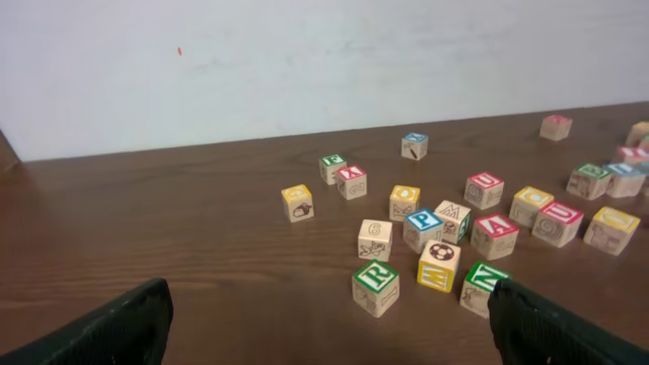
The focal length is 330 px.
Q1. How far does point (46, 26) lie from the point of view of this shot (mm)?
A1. I'd say 506 mm.

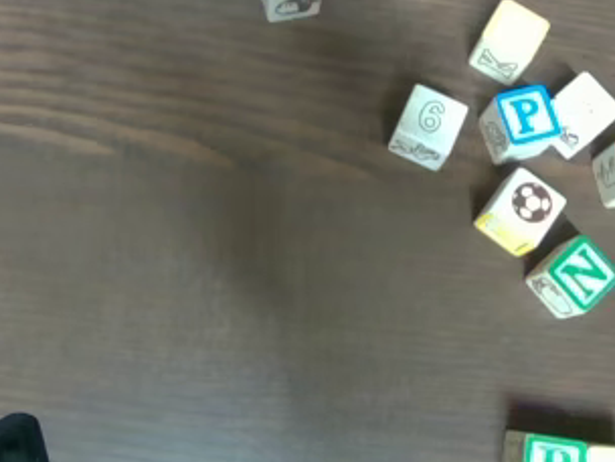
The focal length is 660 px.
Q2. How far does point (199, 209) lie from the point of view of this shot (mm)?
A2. I'd say 345 mm.

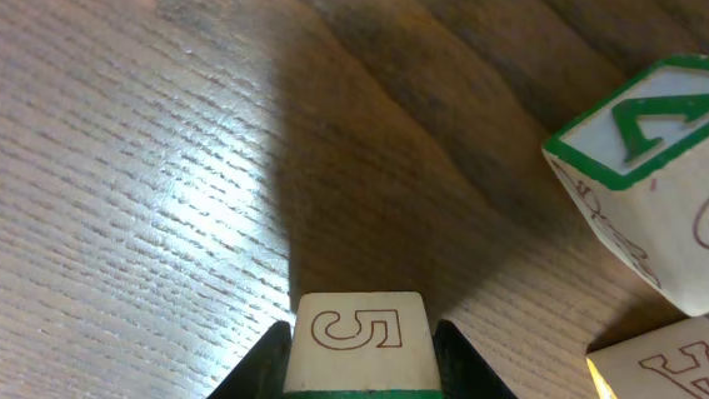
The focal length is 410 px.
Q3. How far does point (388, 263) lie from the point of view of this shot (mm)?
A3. I'd say 98 mm.

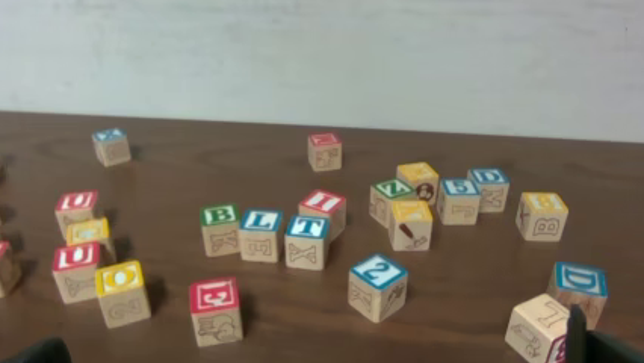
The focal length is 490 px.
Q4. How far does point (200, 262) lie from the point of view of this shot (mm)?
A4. I'd say 389 mm.

